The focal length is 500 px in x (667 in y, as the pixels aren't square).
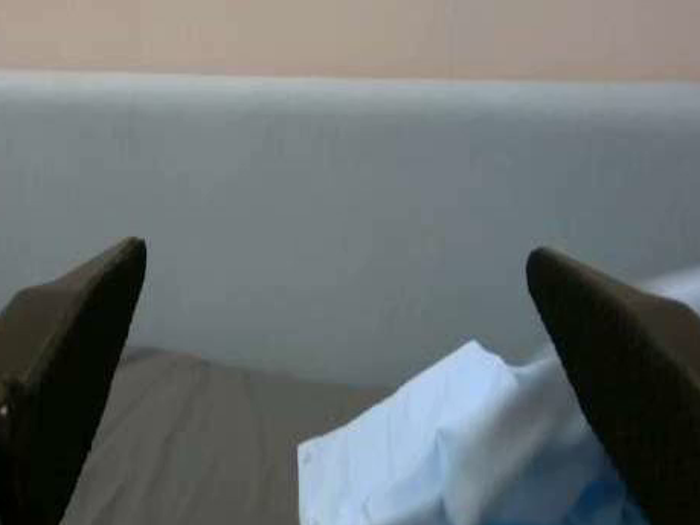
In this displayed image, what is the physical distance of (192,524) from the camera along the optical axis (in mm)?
460

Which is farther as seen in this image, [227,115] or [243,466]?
[227,115]

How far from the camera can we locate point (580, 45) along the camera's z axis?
85.0cm

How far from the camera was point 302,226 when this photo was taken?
2.671 ft

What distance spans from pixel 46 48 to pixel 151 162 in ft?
1.14

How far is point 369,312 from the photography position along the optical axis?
822 mm

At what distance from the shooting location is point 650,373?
0.10 meters

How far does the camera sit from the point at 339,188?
80.1 cm

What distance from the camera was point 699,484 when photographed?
8.6 cm

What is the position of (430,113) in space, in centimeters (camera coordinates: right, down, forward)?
(12.1, -17.0, 77.3)

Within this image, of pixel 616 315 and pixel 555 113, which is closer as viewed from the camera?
pixel 616 315

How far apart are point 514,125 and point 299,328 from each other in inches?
16.17

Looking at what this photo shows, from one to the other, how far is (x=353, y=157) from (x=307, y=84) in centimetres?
11.9

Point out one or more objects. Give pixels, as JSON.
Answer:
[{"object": "shirt", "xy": [467, 467]}]

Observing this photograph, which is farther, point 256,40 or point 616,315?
point 256,40

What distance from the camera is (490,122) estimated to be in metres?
0.77

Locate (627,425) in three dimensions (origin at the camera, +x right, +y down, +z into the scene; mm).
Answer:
(54, 24, 102)

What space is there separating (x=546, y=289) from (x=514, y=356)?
0.72 m
